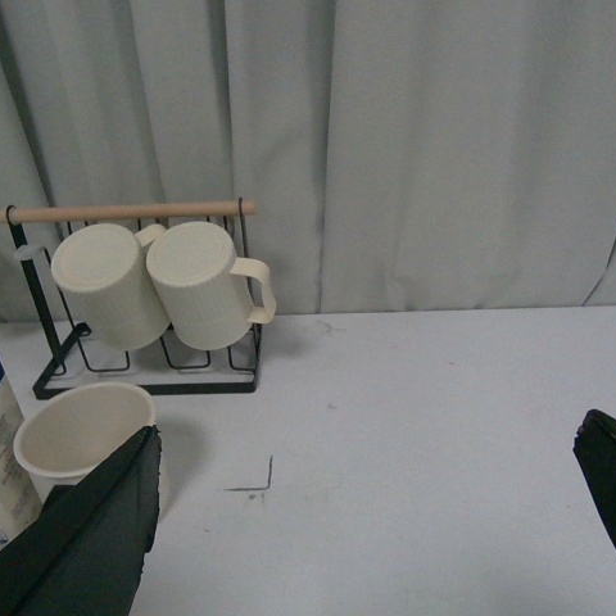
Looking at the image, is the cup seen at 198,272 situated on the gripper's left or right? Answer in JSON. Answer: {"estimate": "left"}
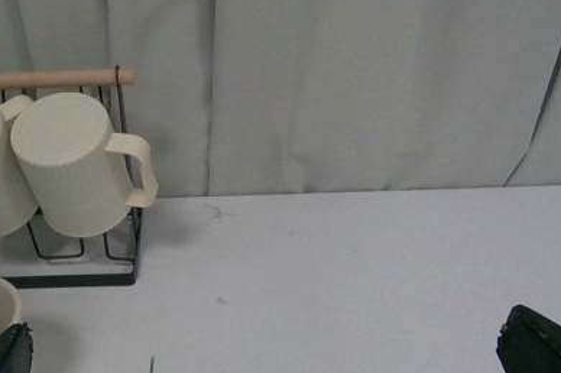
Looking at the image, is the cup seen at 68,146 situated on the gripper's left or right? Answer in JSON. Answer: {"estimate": "left"}
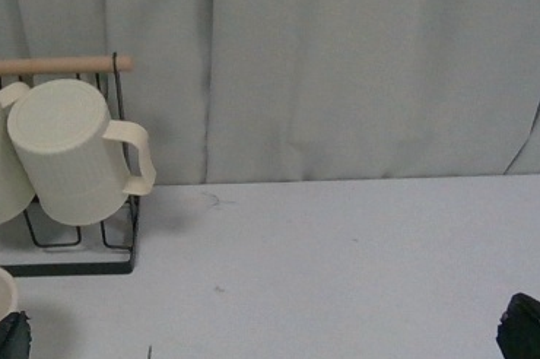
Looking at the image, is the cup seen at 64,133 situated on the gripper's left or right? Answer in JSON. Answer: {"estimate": "left"}
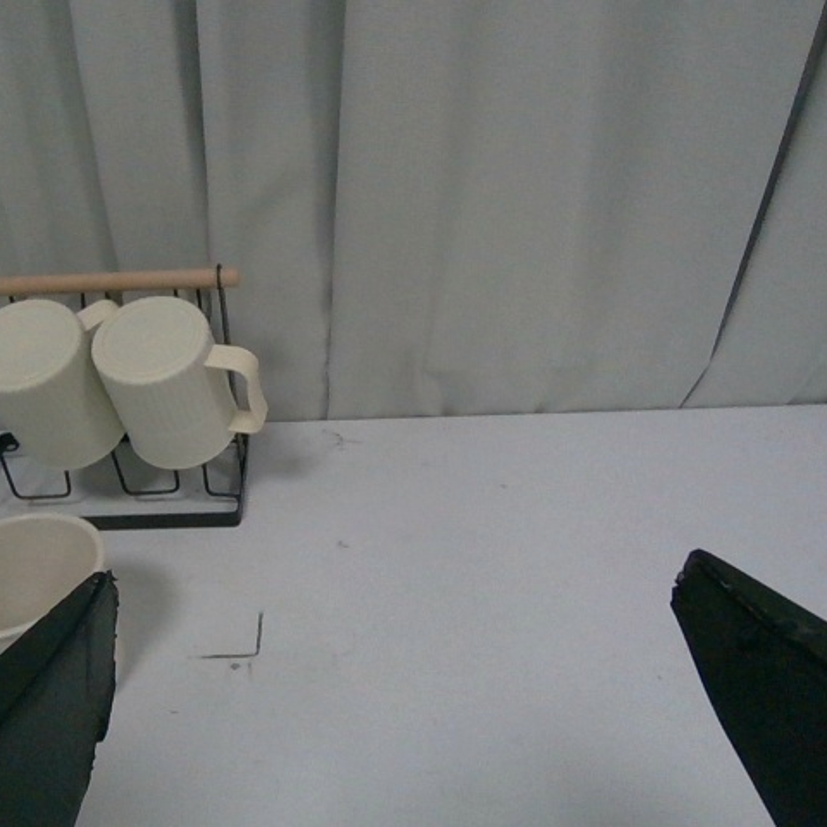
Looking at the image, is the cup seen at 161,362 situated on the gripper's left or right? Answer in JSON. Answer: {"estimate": "left"}
